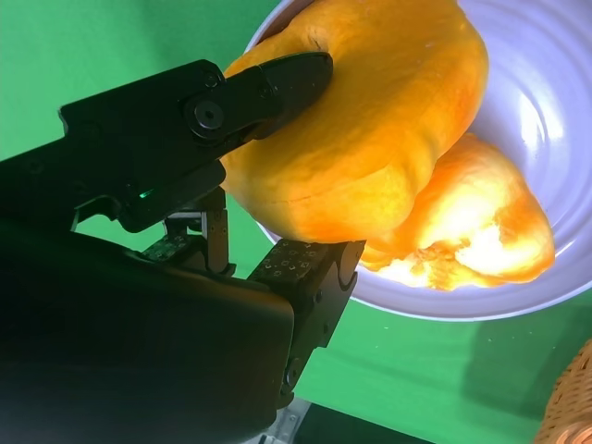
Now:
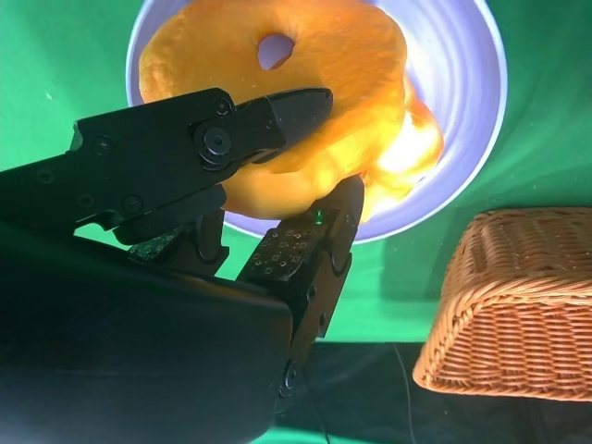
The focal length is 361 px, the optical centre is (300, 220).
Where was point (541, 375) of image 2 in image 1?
out of view
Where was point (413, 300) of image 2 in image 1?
[504, 409]
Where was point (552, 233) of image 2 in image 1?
out of view
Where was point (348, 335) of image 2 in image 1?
[415, 429]
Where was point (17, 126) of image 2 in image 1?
hidden
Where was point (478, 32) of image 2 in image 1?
out of view
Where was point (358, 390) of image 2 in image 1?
out of view
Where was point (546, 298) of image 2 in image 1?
out of view
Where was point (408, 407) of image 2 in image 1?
out of view
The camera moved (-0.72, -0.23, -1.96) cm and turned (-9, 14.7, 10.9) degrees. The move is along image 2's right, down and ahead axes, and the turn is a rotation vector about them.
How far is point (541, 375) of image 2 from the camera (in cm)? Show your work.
In image 1: out of view, so can't triangulate
Depth ≈ 31.5 cm
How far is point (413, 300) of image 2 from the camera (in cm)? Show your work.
In image 1: (504, 409)
Lens distortion: small
Corrected for the turn = (504, 409) rotated by (9, -14.7, -10.9) degrees = (409, 300)
Disparity in x = 409 − 413 = -4 px, too small to triangulate
Depth ≈ 36.6 cm
